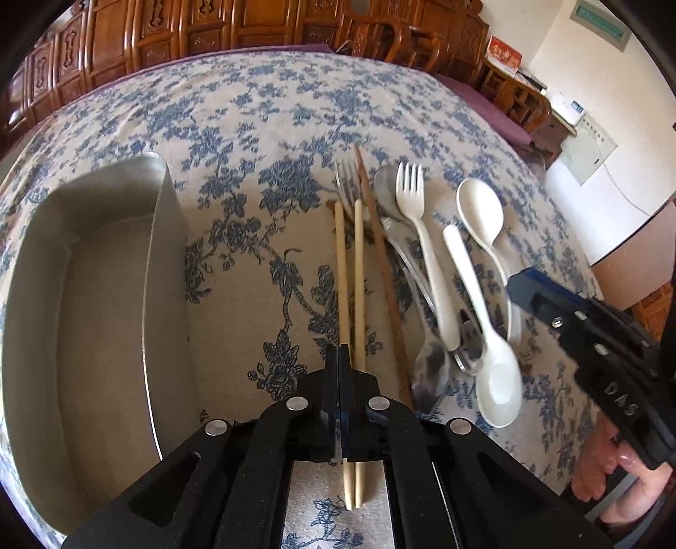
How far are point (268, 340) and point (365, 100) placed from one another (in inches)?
13.23

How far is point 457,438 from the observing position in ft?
0.20

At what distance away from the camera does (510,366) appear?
0.14m

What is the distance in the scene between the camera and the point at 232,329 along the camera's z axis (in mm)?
135

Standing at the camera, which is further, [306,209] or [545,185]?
[545,185]

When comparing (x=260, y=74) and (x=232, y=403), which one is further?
(x=260, y=74)

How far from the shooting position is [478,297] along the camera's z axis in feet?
0.55

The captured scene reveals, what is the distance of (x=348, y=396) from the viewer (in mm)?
83

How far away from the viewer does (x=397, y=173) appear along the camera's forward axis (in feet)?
0.67

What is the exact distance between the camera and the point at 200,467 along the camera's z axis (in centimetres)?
5.0

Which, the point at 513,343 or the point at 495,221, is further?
the point at 495,221

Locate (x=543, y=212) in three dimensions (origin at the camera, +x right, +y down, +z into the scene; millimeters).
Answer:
(301, -110, 280)

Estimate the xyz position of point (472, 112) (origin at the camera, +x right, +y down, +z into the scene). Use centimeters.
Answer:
(28.3, -36.6, 39.9)

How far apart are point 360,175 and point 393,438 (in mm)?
190

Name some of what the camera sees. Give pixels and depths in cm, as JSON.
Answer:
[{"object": "metal spoon", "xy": [387, 190], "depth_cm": 20.0}, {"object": "metal fork", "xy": [344, 182], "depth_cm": 20.0}, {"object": "dark chopstick", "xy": [380, 254], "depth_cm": 17.1}, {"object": "metal tray", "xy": [156, 262], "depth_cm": 9.3}]

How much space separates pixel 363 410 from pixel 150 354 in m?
0.08

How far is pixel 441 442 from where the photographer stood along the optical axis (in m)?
0.07

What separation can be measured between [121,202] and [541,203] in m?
0.49
